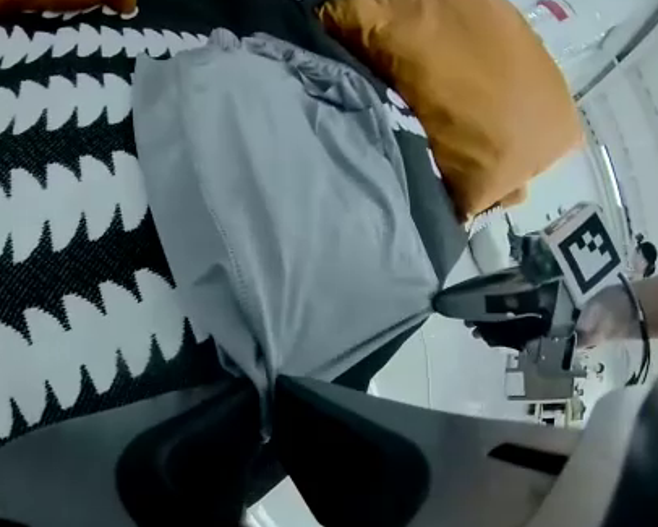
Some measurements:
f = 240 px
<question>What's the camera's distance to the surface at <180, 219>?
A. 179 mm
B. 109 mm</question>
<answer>B</answer>
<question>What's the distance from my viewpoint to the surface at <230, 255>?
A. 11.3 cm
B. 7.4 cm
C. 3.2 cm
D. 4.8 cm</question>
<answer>A</answer>
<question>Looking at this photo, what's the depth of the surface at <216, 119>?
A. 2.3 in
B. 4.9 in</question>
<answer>B</answer>
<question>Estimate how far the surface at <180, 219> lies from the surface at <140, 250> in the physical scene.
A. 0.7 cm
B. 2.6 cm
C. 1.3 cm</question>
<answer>B</answer>
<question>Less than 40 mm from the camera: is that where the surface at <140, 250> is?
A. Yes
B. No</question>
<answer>B</answer>
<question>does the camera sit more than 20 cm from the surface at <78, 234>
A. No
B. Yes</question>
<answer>A</answer>
